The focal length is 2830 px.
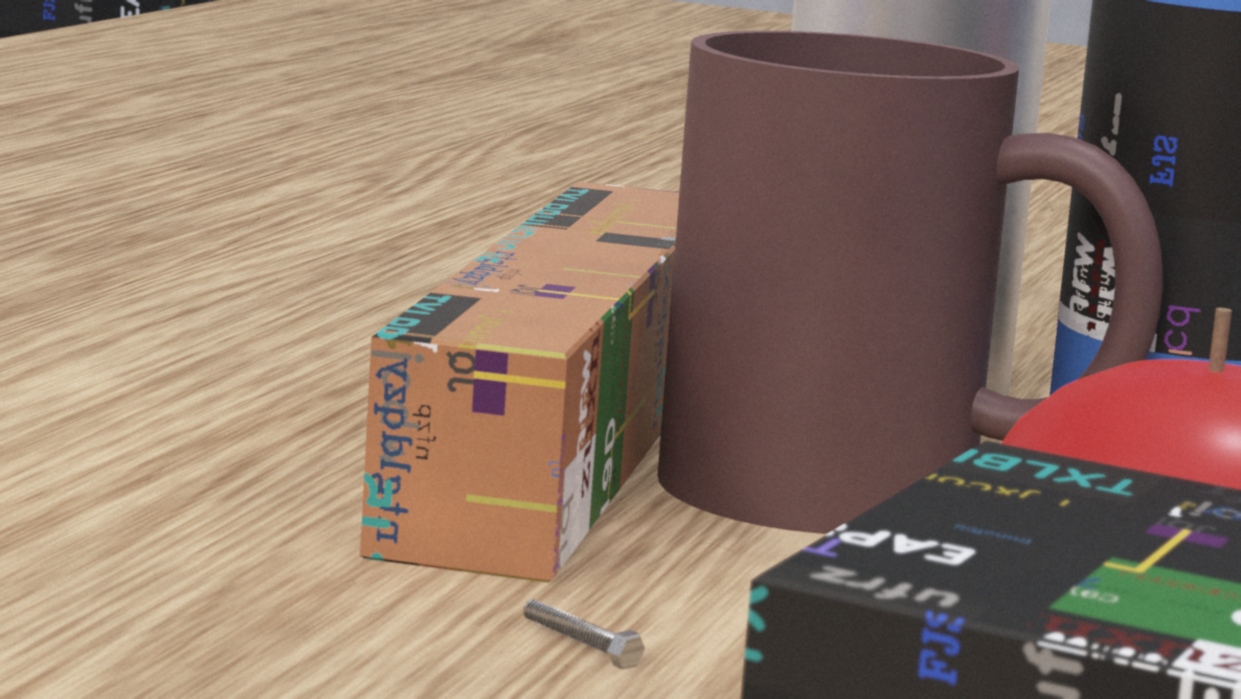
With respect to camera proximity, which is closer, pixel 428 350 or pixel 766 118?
pixel 428 350

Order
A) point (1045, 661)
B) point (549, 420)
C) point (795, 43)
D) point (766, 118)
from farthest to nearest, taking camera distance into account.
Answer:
point (795, 43), point (766, 118), point (549, 420), point (1045, 661)

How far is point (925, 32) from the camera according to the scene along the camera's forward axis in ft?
2.270

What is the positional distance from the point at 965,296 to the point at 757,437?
54 mm

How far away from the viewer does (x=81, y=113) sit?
3.511 feet

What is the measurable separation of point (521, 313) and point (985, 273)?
10.3 cm

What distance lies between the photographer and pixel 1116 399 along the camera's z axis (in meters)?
0.453

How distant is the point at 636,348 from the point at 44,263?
251 millimetres

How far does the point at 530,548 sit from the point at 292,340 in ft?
0.658

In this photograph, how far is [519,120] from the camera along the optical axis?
113.0 cm

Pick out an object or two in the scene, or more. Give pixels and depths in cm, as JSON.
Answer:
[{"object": "mug", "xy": [856, 269], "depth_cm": 59.0}, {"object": "bolt", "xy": [589, 633], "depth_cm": 51.7}]

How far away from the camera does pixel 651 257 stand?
2.114 feet

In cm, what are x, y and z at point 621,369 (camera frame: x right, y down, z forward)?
(0.0, 0.4, 60.7)

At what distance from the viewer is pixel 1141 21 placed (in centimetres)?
60.6

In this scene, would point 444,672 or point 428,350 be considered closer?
point 444,672

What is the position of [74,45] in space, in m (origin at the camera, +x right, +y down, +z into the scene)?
(-0.240, -0.134, 1.246)

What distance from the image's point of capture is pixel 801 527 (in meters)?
0.603

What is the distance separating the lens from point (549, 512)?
0.553 m
